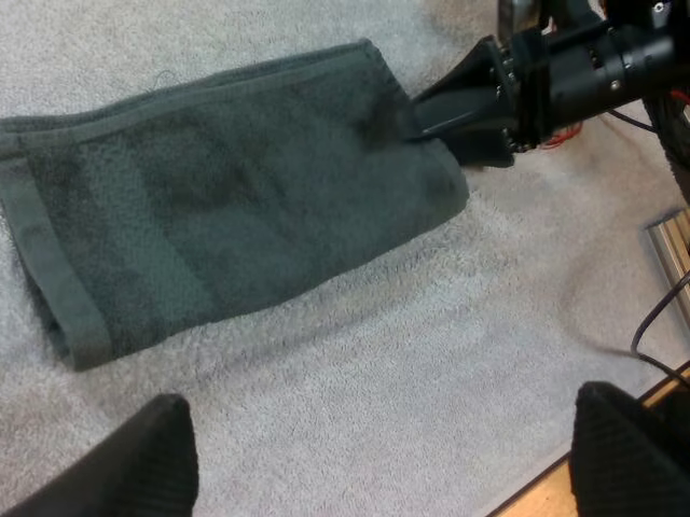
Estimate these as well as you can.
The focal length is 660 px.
What's the depth to pixel 540,41 in inches? A rough figure will do. Just the number.
15
How far is pixel 342,379 away from pixel 370,262 in inches? A rough figure will do. Just the number.
3
What's the depth of pixel 28,428 in this frame in inches? A rough figure will do. Just the number.
13
What's the depth to pixel 349,45 in inches? A rough figure will do. Just the number.
19
what depth is pixel 342,379 at
Use inches. A rough figure will do. Just the number.
16
what is distance between pixel 401,129 and pixel 540,41
Use inches. A rough figure will do. Just the number.
5
